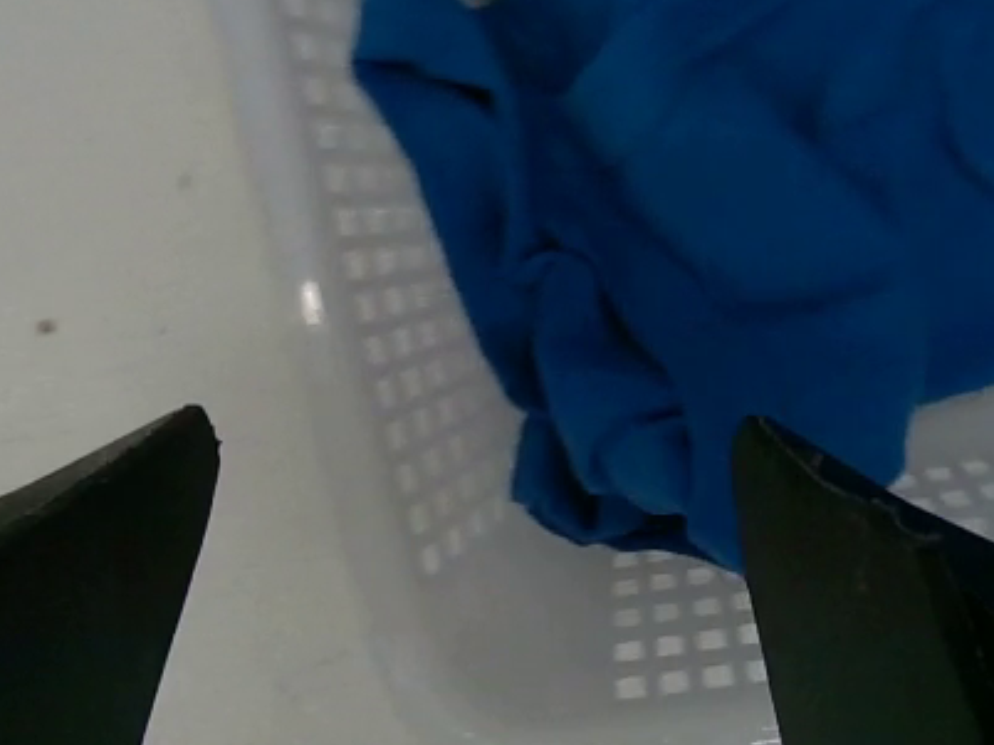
<question>how far left or right do the fingers have to go to be in line with the blue cloth @ (901, 107)</question>
<answer>Roughly 11.1 cm to the right.</answer>
<question>How far must the jaws travel forward to reach the level of the blue cloth @ (901, 107)?</question>
<answer>The blue cloth @ (901, 107) is 13.0 cm ahead.</answer>
